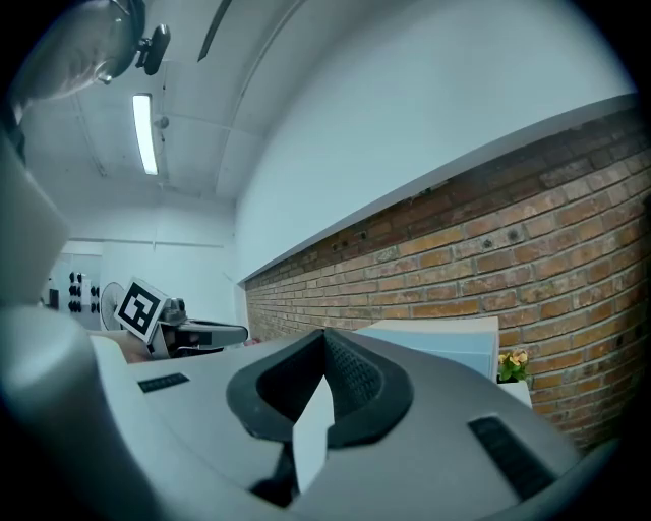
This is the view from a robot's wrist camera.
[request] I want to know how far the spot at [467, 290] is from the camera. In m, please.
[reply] The depth is 0.373 m.
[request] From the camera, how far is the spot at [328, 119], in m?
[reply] About 0.695 m.
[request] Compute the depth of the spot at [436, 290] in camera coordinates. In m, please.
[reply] 0.448 m.
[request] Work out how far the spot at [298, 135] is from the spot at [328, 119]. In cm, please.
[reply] About 33.0 cm.
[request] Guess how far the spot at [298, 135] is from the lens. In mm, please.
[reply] 932 mm from the camera.
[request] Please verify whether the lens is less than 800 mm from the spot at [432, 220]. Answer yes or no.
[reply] Yes
